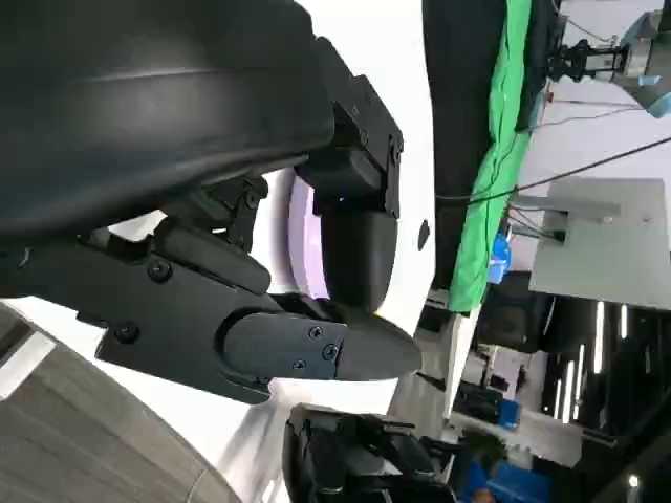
The camera sees the surface at [193, 427] at a depth of 254 mm.
The picture puts the surface at [330, 472] at a depth of 278 mm.
The camera's distance to the surface at [498, 460] comes out to 3842 mm.
The z-distance from the camera to the surface at [494, 271] is 1165 mm.
The surface at [517, 48] sits 632 mm from the camera.
The surface at [608, 148] appears at a camera distance of 1526 mm.
The distance from the camera to the surface at [615, 116] is 1445 mm.
